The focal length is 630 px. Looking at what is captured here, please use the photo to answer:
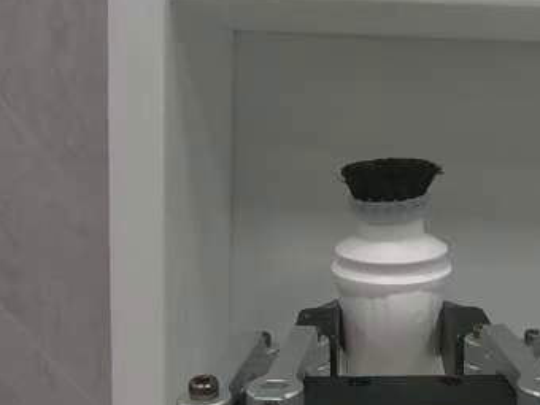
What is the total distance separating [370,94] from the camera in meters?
0.274

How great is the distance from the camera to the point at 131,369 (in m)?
0.205

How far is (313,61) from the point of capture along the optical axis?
275 mm

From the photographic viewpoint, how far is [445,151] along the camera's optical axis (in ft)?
0.893

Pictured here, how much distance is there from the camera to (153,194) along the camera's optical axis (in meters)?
0.197

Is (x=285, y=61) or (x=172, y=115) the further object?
(x=285, y=61)

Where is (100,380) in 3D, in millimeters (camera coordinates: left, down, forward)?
(82, 87, 323)

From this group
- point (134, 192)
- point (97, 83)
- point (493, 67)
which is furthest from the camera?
point (97, 83)

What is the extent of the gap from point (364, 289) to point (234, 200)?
0.326 ft

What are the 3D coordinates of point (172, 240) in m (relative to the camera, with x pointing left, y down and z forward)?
(0.031, 0.012, 0.208)

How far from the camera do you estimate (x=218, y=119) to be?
257 millimetres

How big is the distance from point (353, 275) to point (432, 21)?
0.311 ft

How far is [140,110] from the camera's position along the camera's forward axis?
0.193m

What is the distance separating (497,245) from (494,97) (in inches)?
2.65

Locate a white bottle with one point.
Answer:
[391,283]

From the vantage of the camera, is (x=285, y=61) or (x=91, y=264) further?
(x=91, y=264)

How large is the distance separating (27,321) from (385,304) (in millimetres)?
196

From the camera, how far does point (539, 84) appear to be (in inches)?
10.24
